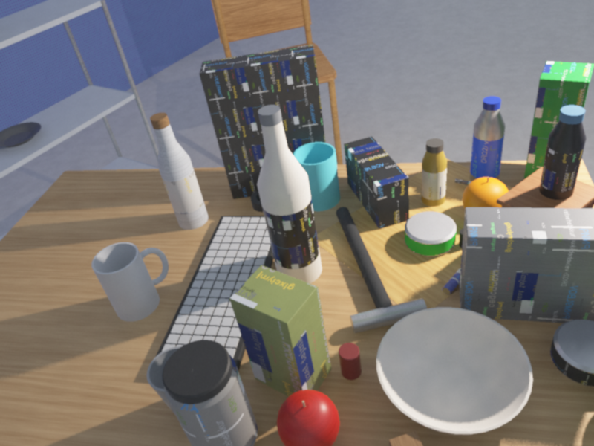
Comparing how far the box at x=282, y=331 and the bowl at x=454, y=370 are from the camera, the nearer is the box.
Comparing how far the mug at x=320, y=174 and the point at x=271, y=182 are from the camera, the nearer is the point at x=271, y=182.
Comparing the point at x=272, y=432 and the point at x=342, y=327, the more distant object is the point at x=342, y=327.
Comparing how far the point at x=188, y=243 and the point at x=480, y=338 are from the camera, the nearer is the point at x=480, y=338.
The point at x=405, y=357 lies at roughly 69.6 centimetres from the camera.
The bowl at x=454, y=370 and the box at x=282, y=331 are 25.4 centimetres apart.
